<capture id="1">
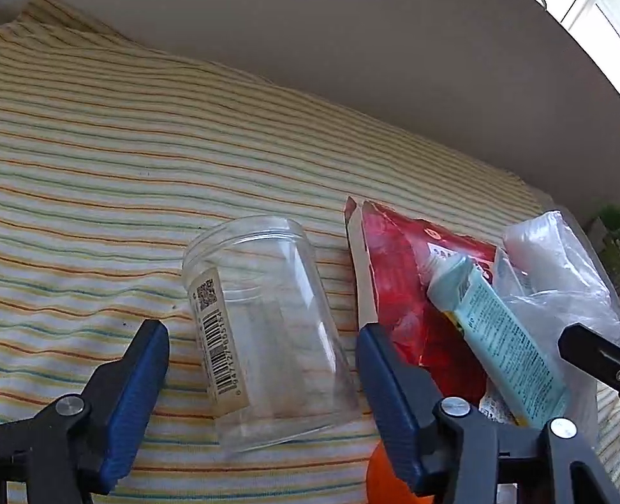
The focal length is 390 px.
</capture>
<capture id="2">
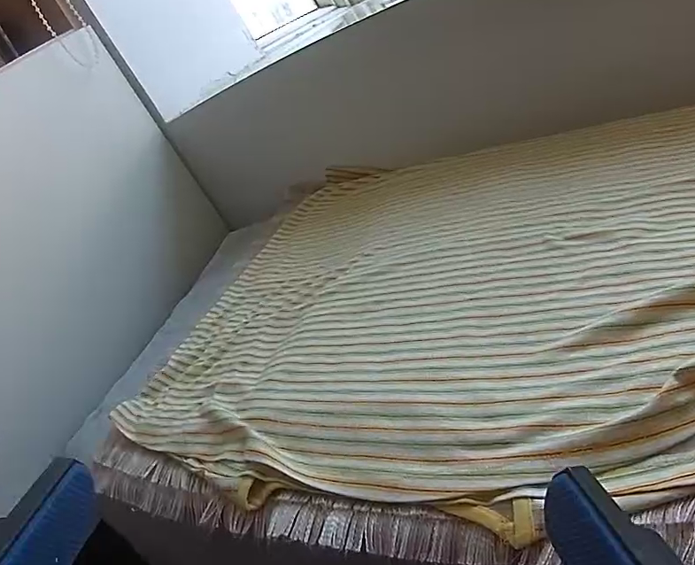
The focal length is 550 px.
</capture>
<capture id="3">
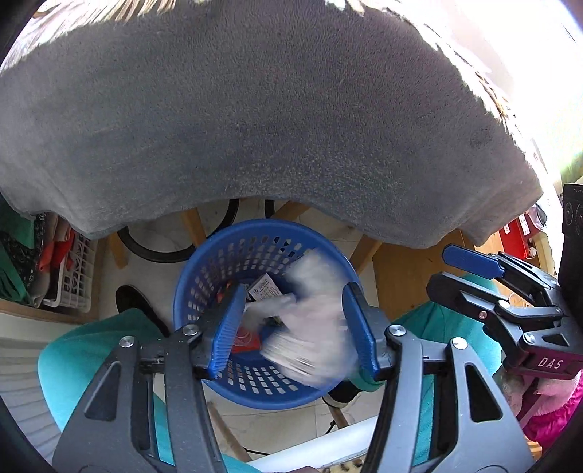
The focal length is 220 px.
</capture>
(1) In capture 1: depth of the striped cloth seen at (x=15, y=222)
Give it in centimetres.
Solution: 12.4 cm.
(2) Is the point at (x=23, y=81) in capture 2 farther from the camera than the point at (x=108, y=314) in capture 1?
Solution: Yep.
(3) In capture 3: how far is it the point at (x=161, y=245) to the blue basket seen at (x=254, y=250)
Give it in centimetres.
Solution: 32.3 cm.
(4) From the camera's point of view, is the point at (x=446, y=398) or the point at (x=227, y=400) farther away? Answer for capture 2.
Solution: The point at (x=227, y=400).
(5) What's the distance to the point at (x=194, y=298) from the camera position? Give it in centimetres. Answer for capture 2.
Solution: 64.9 cm.
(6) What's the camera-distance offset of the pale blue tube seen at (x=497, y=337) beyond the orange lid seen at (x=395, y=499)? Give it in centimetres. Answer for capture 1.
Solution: 4.0 cm.
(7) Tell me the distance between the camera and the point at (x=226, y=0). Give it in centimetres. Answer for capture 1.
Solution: 23.9 cm.
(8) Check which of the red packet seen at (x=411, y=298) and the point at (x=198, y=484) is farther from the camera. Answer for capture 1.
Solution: The red packet seen at (x=411, y=298).
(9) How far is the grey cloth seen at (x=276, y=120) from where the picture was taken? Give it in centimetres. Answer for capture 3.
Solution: 12.6 cm.
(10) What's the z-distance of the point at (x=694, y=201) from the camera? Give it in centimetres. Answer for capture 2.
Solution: 31.4 cm.
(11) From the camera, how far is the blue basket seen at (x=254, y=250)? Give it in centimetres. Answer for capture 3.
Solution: 36.8 cm.
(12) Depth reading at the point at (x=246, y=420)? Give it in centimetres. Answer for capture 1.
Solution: 9.3 cm.
